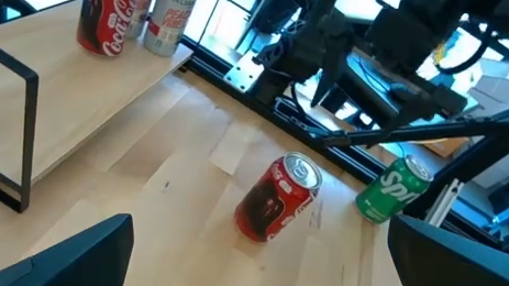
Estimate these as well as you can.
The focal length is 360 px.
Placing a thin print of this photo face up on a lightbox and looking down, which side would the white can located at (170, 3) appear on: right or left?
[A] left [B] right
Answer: [A] left
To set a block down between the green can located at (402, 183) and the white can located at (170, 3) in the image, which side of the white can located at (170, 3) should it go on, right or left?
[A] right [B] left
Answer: [A] right
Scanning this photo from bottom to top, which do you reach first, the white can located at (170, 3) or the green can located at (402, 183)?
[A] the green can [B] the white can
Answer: [A] the green can
